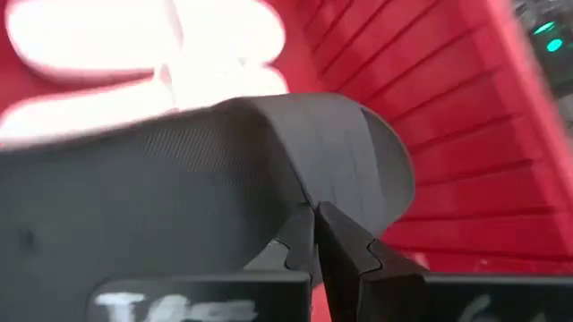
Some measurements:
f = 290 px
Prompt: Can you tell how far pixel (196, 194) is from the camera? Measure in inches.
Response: ~5.9 in.

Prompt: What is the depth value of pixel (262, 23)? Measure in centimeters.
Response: ~32.8 cm.

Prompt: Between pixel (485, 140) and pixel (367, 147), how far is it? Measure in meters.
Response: ~0.123 m.

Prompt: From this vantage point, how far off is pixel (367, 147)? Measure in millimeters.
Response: ~146 mm.

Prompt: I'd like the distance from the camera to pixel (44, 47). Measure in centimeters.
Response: ~24.4 cm.

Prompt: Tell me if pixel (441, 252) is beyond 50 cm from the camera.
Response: No.

